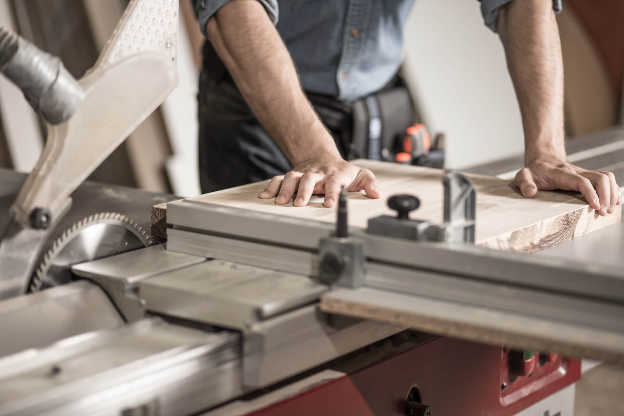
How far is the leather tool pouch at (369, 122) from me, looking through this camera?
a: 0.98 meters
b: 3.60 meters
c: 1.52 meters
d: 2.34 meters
d
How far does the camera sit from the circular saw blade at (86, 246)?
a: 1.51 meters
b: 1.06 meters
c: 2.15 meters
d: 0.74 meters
a
